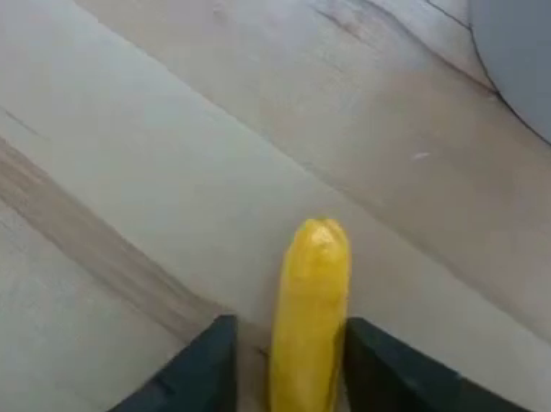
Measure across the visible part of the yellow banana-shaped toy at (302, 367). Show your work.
True size ≈ 1.5 cm
Opposite edges: (268, 363), (339, 372)
Apparent size = √((339 - 268)² + (372 - 363)²) = 72 px
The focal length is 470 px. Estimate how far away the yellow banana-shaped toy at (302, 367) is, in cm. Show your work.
Depth = focal length · true size / apparent size = 470 · 1.5 / 72 = 9.8 cm
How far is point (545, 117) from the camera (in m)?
0.122
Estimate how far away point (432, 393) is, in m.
0.070
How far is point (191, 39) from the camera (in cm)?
12.9
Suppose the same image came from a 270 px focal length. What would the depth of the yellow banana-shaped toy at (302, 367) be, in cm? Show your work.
Depth = focal length · true size / apparent size = 270 · 1.5 / 72 = 5.6 cm
